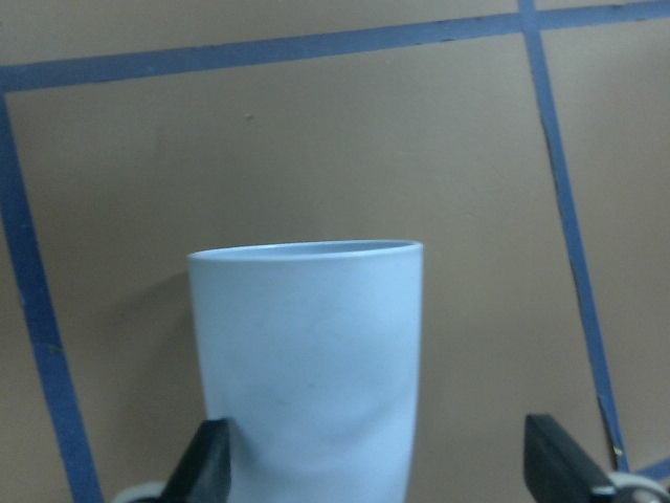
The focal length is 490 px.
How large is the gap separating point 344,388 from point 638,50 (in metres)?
0.248

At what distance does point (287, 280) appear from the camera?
0.450ft

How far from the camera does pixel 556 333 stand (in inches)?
9.49

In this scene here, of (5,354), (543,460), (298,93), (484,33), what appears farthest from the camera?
(484,33)

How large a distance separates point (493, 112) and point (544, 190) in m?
0.046

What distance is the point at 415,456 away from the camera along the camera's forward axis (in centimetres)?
21.8

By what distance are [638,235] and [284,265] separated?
0.697 ft

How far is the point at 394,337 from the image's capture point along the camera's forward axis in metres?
0.155

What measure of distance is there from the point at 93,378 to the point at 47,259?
48 mm

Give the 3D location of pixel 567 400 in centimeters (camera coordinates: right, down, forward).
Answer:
(11.5, 7.4, 24.2)

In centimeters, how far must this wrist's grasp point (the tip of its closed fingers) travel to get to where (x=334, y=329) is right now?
4.3

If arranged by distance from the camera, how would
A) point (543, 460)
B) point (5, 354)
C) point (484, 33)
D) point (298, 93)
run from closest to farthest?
1. point (543, 460)
2. point (5, 354)
3. point (298, 93)
4. point (484, 33)

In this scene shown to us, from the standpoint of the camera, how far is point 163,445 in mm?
189

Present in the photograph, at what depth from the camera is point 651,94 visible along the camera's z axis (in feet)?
0.860

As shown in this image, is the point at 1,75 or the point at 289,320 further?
the point at 1,75

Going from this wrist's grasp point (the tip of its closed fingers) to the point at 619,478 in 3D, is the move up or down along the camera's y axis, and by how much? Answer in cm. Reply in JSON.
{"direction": "down", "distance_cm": 5.6}

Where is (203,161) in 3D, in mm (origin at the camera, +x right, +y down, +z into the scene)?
(-54, -37, 196)

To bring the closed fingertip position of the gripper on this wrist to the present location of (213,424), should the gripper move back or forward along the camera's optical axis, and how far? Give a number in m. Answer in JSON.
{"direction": "back", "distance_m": 0.020}

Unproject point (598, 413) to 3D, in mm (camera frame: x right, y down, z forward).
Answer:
(133, 82, 247)

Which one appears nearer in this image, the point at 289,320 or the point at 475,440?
the point at 289,320

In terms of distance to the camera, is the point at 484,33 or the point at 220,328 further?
the point at 484,33

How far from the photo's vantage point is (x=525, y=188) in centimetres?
23.8

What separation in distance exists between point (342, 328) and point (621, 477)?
0.199 metres

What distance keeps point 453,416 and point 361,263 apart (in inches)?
4.65

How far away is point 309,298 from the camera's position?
138 millimetres

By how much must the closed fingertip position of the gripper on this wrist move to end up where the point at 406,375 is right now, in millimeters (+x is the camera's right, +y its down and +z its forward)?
(12, -16, 7)

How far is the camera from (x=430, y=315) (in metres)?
0.222
